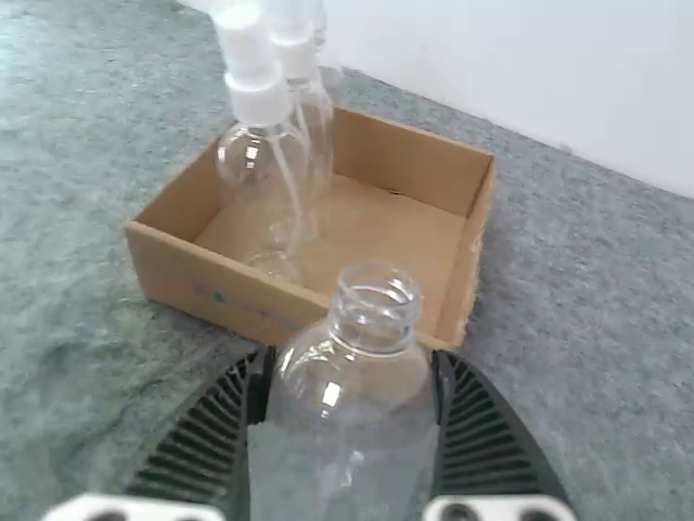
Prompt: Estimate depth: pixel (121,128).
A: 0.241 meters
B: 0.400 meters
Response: B

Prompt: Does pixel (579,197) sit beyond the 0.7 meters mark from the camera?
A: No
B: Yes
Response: A

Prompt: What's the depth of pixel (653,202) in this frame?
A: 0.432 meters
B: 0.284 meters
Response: A

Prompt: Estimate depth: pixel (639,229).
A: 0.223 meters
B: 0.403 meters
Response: B

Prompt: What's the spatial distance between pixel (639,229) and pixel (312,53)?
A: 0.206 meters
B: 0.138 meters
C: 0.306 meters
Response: C

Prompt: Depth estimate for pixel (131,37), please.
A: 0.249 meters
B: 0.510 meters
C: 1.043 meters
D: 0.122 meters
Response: B

